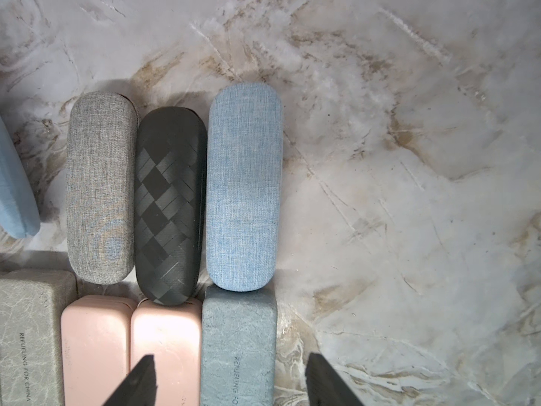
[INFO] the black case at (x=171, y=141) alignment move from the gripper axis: left: 5.1 cm, up: 5.3 cm
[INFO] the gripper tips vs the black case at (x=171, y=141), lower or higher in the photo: lower
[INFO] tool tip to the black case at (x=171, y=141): 16.3 cm
